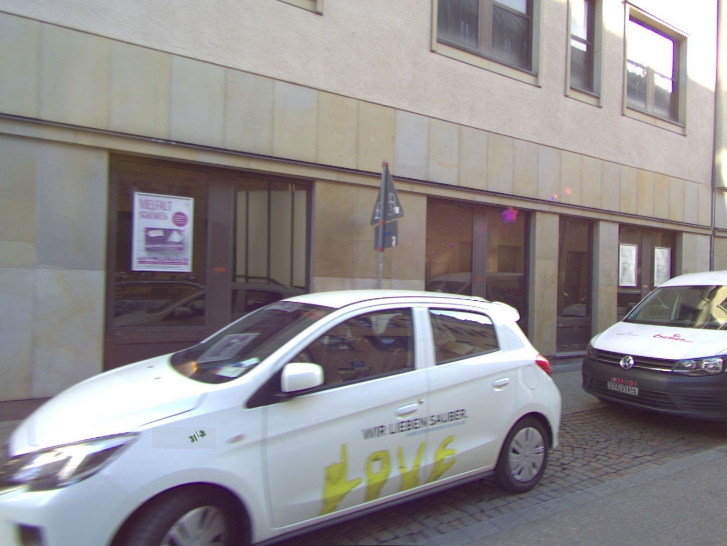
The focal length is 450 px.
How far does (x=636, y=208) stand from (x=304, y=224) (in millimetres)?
7440

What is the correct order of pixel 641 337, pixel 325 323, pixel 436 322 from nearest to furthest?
pixel 325 323 → pixel 436 322 → pixel 641 337

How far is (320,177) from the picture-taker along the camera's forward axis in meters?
6.20

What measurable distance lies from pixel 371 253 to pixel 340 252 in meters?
0.47

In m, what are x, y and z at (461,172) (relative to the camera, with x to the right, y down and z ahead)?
(1.60, -1.56, 7.22)

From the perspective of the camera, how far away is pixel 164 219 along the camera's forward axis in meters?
5.37

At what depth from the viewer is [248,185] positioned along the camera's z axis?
5905mm

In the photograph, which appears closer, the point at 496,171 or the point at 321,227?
the point at 321,227

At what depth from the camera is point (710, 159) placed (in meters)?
10.8

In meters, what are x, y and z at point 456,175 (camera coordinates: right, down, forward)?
(1.50, -1.51, 7.19)

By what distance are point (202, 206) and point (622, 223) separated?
27.8ft

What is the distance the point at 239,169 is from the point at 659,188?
916 cm

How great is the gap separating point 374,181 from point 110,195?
3321mm

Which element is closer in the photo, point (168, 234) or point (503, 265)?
point (168, 234)

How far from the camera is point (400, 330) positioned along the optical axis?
3.22 m

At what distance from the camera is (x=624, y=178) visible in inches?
364

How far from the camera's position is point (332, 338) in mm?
4086

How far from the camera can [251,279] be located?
231 inches

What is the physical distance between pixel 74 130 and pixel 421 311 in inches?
167

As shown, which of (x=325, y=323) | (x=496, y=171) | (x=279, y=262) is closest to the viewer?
(x=325, y=323)

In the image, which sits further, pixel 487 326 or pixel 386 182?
pixel 386 182

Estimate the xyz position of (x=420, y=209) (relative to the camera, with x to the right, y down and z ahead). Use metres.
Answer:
(0.89, -0.93, 6.92)

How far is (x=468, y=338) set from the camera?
142 inches
